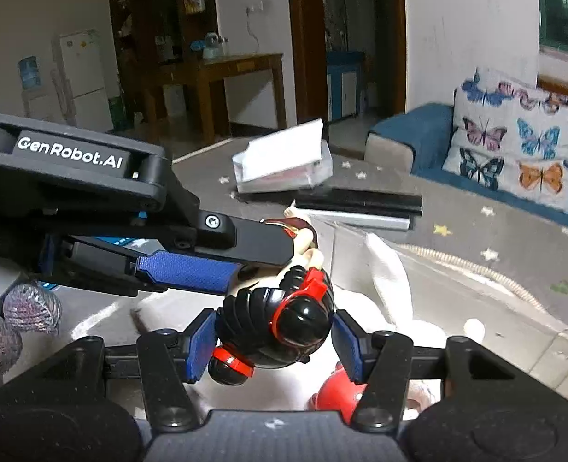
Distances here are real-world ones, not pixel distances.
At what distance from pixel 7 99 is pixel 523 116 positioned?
4933 mm

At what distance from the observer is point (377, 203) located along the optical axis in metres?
0.416

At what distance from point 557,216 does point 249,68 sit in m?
2.068

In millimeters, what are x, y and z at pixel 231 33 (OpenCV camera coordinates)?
(-436, -1663, 2518)

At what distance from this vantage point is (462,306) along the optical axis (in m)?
0.232

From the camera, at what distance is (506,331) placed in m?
0.209

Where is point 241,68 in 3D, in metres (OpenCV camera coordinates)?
(-0.290, -1.119, 2.161)

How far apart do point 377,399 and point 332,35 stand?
3.937 meters

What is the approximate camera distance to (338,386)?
19.0 cm

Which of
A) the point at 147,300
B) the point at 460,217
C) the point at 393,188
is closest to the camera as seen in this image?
the point at 147,300

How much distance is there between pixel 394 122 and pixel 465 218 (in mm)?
994

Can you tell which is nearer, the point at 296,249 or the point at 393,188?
the point at 296,249

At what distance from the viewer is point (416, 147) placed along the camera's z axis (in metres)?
1.181

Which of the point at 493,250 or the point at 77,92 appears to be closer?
the point at 493,250

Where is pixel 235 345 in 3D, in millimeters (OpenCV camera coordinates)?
(-19, 45, 128)

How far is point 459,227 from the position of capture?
41.6cm

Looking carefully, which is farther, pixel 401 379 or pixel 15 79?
pixel 15 79

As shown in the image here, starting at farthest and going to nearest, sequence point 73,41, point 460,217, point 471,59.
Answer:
point 73,41 → point 471,59 → point 460,217

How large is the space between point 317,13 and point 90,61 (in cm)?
287.3

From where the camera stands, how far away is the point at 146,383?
0.066 metres

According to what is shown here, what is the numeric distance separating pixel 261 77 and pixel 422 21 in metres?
1.381

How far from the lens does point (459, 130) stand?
138.7 centimetres

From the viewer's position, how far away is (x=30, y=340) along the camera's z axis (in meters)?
0.277
